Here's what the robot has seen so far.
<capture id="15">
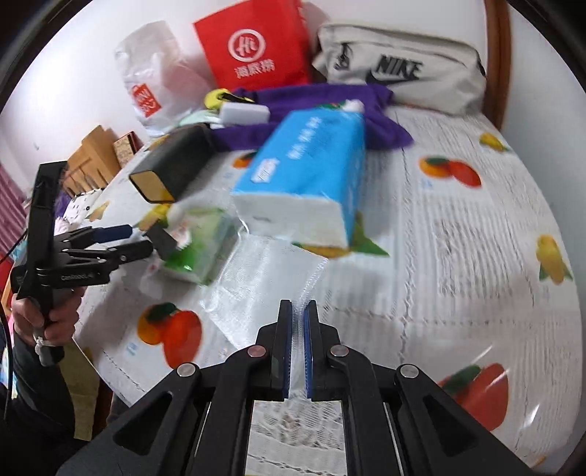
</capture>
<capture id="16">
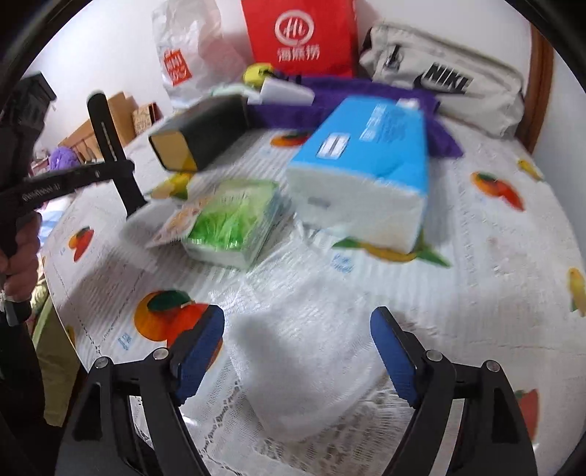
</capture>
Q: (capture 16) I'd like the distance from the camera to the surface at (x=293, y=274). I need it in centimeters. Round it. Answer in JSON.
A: {"answer_cm": 15}
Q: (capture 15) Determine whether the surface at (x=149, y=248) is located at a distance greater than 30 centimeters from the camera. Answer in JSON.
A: {"answer": false}
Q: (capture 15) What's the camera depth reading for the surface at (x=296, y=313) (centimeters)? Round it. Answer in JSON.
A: {"answer_cm": 12}
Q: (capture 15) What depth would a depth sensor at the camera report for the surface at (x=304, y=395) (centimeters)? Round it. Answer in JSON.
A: {"answer_cm": 12}
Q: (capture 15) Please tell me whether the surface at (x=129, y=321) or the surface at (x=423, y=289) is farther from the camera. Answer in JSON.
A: {"answer": "surface at (x=129, y=321)"}
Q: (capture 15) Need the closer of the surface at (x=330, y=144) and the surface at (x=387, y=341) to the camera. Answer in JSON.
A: {"answer": "surface at (x=387, y=341)"}
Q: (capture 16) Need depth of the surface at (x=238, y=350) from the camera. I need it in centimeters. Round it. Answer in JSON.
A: {"answer_cm": 12}
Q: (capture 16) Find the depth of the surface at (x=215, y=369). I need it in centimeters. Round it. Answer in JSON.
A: {"answer_cm": 11}
